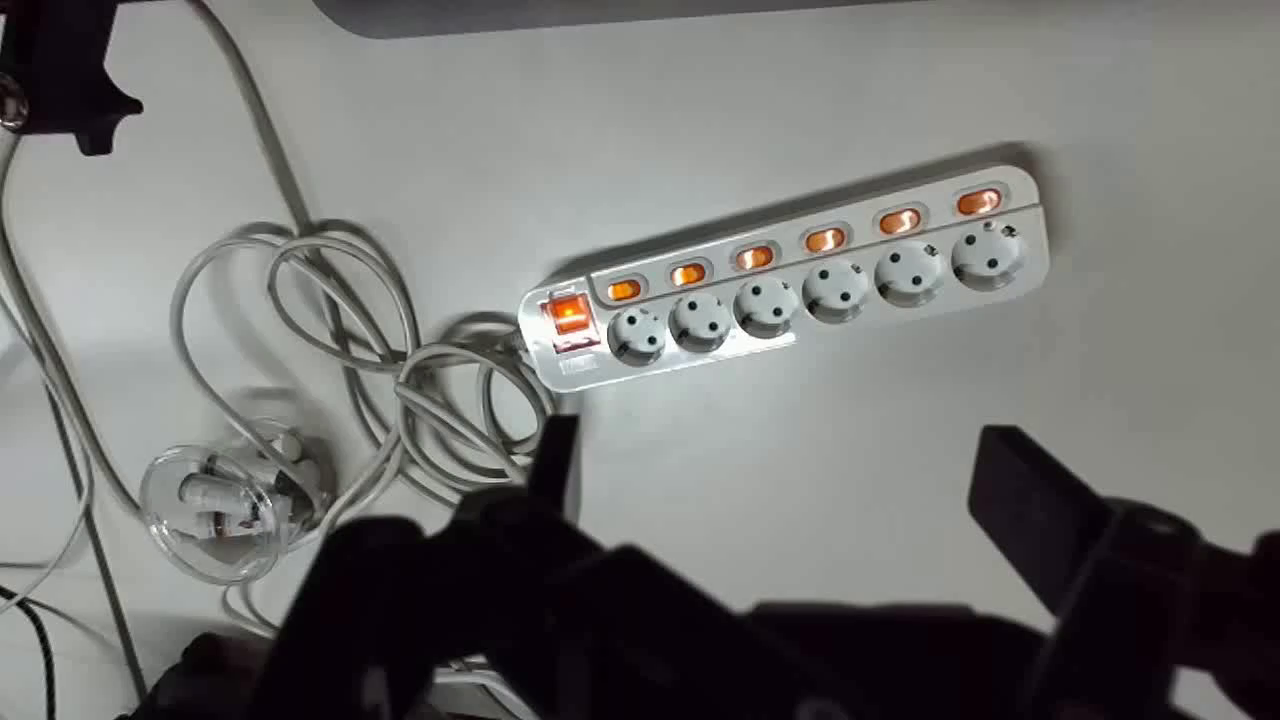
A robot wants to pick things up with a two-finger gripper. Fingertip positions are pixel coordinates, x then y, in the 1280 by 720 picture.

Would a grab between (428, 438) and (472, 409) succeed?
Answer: Yes

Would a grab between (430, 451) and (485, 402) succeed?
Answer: Yes

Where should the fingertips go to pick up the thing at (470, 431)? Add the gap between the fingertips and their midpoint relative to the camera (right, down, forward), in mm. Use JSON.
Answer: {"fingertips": [[424, 450], [485, 395]], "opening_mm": 70, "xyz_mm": [-138, 44, 532]}

